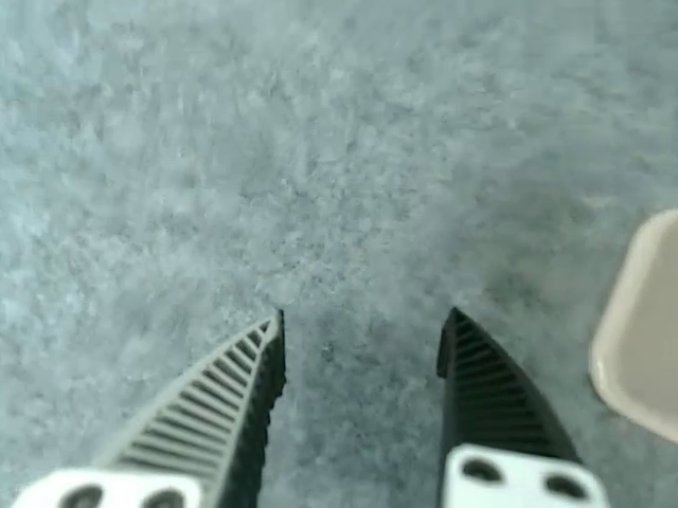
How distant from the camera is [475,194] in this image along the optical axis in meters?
0.155

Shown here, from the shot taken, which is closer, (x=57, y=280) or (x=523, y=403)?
(x=523, y=403)

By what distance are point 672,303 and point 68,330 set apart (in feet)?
0.614

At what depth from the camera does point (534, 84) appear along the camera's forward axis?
16.4 centimetres

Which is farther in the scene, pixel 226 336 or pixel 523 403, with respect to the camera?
pixel 226 336

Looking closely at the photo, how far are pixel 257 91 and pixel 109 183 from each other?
5.6 centimetres

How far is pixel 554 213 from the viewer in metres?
0.156

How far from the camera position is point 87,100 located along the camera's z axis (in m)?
0.156

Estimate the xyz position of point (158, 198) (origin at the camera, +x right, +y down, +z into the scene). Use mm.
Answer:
(-56, -18, 151)

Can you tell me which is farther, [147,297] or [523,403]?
[147,297]

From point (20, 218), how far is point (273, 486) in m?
0.112

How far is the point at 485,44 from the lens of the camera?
0.544ft

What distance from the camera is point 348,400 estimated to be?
5.65 inches

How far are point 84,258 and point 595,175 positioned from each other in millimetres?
166

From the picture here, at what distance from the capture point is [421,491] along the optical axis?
0.461 ft

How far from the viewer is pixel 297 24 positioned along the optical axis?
16.4cm

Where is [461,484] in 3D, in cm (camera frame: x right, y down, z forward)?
(1.8, 3.4, 7.1)

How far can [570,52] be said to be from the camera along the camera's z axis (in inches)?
6.56

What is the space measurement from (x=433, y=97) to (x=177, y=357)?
0.117 metres

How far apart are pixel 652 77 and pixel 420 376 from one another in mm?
132

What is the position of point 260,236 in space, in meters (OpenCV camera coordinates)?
(-0.024, -0.006, 0.150)
